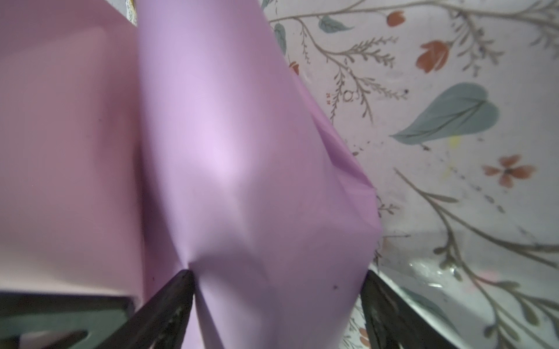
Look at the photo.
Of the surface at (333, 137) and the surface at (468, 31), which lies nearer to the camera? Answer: The surface at (468, 31)
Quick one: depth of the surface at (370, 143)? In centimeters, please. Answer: Around 10.2 cm
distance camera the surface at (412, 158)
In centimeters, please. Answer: Around 9.0 cm
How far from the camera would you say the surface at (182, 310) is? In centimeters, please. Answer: Around 8.4 cm
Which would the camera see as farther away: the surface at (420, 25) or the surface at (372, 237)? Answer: The surface at (372, 237)
